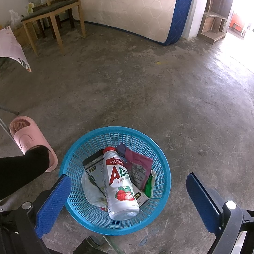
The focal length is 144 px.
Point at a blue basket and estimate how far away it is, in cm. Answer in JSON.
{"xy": [85, 218], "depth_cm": 27.3}
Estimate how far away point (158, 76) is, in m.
0.766
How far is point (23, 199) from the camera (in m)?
0.456
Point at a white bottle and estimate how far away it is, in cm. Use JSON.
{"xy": [119, 184], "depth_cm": 29.4}
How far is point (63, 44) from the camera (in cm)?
102.4
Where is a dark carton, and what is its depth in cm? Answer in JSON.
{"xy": [93, 165], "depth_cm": 40.4}
